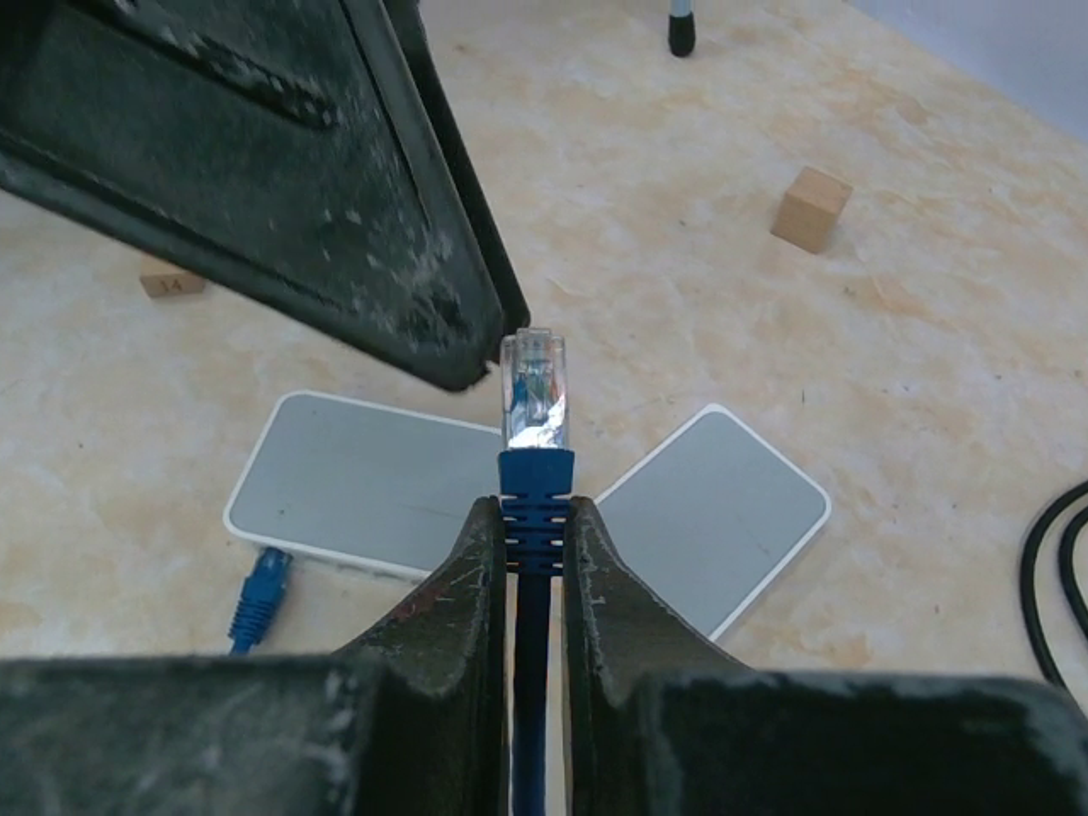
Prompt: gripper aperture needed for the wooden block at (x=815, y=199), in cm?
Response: I'd put it at 3.1 cm.

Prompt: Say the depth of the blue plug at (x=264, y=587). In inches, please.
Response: Somewhere near 10.6 in.

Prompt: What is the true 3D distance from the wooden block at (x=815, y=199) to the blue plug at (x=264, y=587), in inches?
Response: Roughly 13.1 in.

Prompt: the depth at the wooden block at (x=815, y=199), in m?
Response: About 0.401 m from the camera.

